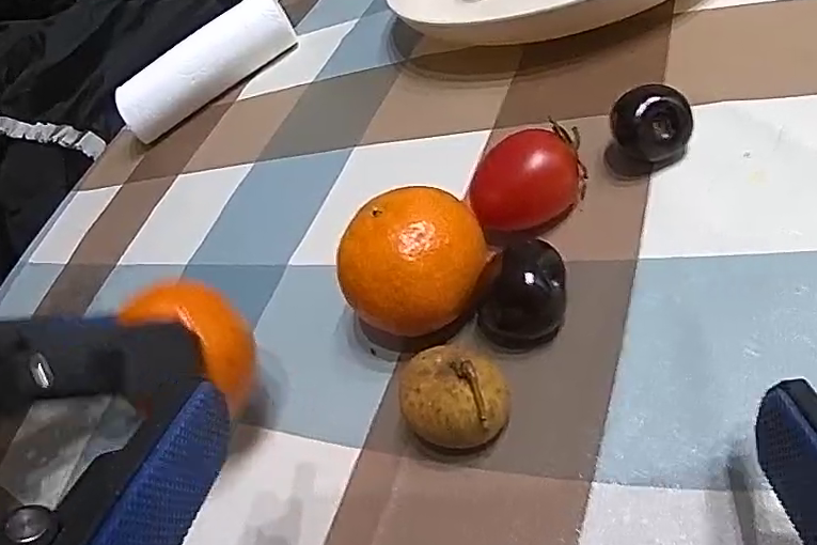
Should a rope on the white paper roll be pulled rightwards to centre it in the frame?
yes
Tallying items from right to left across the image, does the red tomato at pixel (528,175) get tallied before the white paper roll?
yes
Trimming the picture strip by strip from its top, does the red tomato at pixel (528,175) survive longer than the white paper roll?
yes
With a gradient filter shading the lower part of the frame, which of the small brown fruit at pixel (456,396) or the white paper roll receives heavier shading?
the small brown fruit
